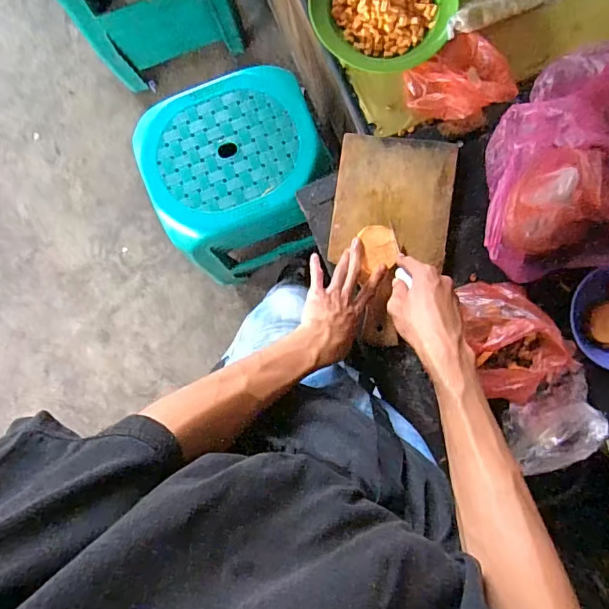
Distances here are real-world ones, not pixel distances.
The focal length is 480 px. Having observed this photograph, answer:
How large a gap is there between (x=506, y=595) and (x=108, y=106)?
158.2cm

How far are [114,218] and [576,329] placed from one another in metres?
1.338

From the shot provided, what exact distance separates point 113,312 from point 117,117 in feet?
1.993

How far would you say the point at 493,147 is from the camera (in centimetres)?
64.3

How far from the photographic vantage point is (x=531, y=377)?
1.870ft

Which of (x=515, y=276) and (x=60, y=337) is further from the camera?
(x=60, y=337)

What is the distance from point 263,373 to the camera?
44.9cm

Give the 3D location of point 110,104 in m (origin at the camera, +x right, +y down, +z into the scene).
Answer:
(-0.604, -0.623, 1.469)

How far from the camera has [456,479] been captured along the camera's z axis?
0.432 m

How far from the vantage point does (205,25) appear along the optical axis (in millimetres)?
1270

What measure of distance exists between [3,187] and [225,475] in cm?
162.0

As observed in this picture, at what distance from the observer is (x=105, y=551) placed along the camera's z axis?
0.755 ft

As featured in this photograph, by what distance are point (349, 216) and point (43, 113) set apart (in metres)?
1.298

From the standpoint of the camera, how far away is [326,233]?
0.699m

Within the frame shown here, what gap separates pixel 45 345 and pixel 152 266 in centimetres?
47.1

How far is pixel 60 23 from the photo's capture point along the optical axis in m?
1.464

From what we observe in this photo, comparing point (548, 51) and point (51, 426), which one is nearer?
point (51, 426)

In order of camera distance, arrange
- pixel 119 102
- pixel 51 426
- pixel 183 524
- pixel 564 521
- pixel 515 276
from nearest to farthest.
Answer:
pixel 183 524
pixel 51 426
pixel 515 276
pixel 564 521
pixel 119 102

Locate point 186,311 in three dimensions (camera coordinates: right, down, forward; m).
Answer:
(-0.365, 0.019, 1.505)

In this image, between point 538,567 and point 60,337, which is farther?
point 60,337

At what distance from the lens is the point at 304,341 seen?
507 millimetres

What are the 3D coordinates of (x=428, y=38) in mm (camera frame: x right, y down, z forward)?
(184, -393, 678)

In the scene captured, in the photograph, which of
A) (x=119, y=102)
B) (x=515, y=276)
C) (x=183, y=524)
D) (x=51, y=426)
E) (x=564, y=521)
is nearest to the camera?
(x=183, y=524)
